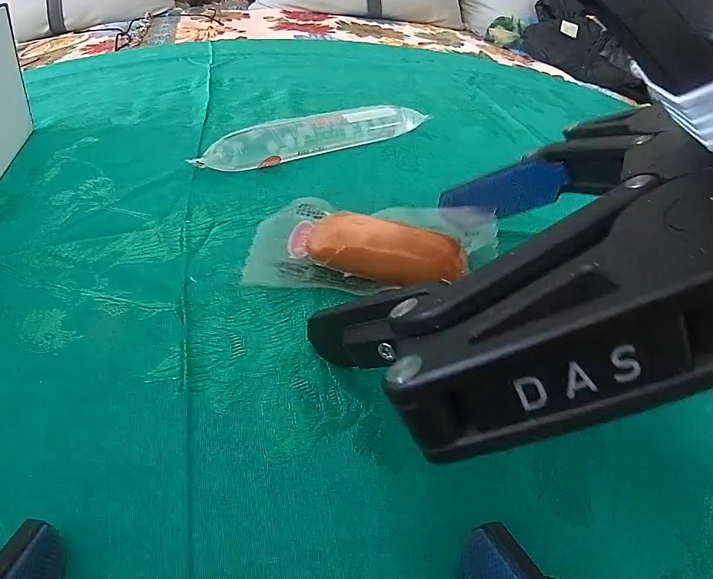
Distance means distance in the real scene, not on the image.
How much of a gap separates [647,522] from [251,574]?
12.3 centimetres

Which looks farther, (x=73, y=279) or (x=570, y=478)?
(x=73, y=279)

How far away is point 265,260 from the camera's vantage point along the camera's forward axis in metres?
0.174

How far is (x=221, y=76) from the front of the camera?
343 millimetres

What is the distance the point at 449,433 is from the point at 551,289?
0.031m

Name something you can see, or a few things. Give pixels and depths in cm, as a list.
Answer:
- flowered bedspread (332, 24): 91.7 cm

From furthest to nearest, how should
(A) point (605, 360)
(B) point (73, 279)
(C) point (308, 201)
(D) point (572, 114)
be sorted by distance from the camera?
1. (D) point (572, 114)
2. (C) point (308, 201)
3. (B) point (73, 279)
4. (A) point (605, 360)

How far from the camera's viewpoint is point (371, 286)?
0.171 meters

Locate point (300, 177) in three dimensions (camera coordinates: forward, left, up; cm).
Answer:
(22.5, 2.5, 5.5)

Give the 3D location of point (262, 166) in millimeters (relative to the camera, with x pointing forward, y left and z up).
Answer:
(224, 43, 61)

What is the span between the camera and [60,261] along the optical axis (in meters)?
0.161

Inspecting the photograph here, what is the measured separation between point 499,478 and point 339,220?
9.9 cm

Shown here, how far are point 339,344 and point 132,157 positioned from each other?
174mm

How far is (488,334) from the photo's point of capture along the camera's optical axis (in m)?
0.078

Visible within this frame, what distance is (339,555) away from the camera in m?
0.099

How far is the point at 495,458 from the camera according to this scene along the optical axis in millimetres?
127

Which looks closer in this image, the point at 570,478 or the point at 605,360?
the point at 605,360

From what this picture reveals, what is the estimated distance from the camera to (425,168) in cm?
25.3
